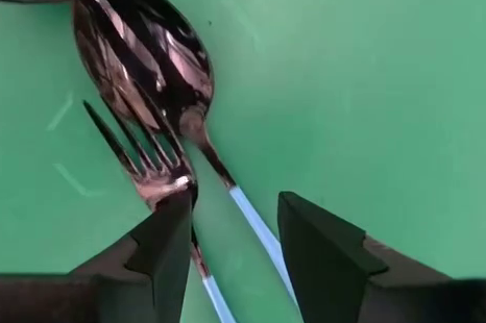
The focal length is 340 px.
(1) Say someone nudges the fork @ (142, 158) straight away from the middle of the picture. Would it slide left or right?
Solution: left
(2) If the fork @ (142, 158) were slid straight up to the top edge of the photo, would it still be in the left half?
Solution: yes
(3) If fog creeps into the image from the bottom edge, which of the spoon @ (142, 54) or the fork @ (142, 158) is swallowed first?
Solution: the fork
